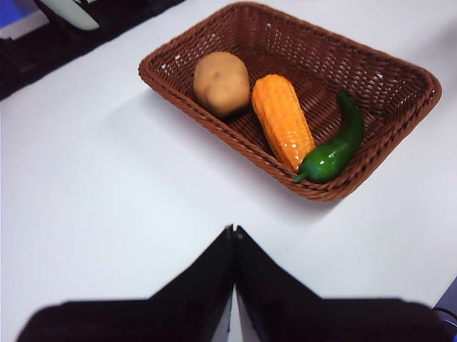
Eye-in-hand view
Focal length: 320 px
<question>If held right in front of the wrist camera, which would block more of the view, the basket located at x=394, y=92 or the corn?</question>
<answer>The basket</answer>
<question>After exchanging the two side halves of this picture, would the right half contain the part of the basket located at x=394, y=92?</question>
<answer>No</answer>
